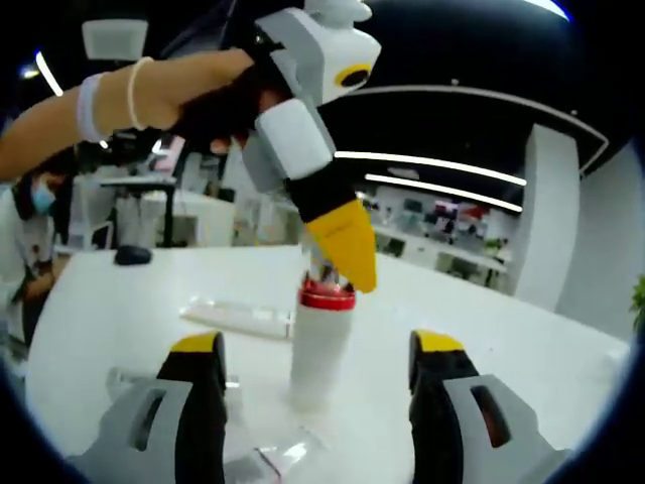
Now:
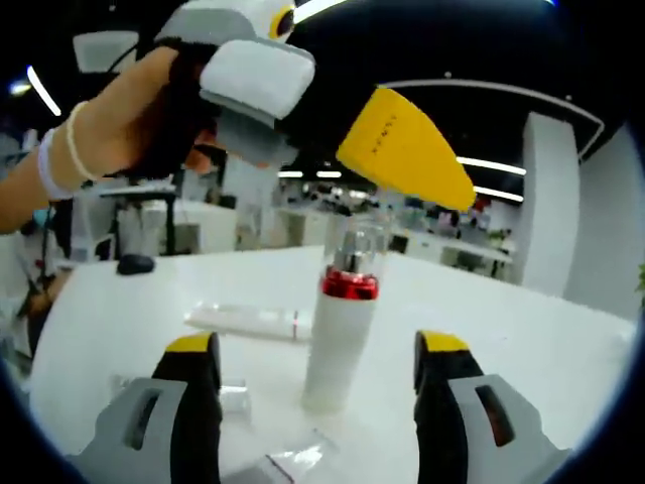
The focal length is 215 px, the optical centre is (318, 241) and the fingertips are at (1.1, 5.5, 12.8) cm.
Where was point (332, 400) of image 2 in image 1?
[315, 400]
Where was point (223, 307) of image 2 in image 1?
[218, 303]
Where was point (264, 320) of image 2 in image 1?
[259, 318]
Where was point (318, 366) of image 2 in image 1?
[301, 368]
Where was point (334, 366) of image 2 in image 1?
[316, 368]
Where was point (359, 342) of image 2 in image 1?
[339, 348]
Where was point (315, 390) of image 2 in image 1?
[299, 390]
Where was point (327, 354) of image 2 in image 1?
[309, 357]
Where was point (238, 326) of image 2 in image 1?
[233, 323]
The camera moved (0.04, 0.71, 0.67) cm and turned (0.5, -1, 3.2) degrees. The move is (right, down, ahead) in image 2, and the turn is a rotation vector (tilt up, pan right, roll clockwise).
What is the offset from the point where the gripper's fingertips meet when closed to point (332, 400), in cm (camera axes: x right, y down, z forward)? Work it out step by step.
In image 1: (315, 400)
Lens distortion: too large to triangulate
Depth by eye ≈ 14.7 cm
Right of the camera ≈ 1.1 cm
Down from the camera ≈ 13.7 cm
Offset = (right, down, depth) - fingertips = (1.1, 13.7, 14.7) - (1.1, 5.5, 12.8) = (0.0, 8.2, 1.9) cm
Would closing now pinch that exact spot? no
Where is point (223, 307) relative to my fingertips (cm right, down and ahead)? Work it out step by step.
In image 1: (218, 303)
Lens distortion: too large to triangulate
Depth by eye ≈ 27.8 cm
Right of the camera ≈ -13.8 cm
Down from the camera ≈ 9.4 cm
Offset = (right, down, depth) - fingertips = (-13.8, 9.4, 27.8) - (1.1, 5.5, 12.8) = (-14.9, 3.9, 15.0) cm
Would closing now pinch that exact spot? no
